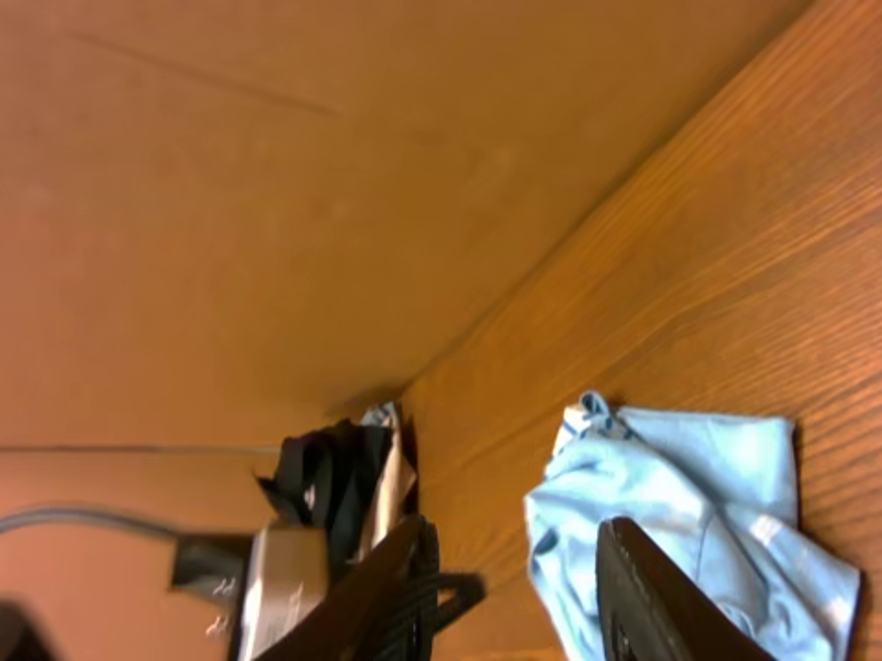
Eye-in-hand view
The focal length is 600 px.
(1) Robot, is the pale blue fabric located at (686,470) under 20 centimeters from your finger tips?
Solution: No.
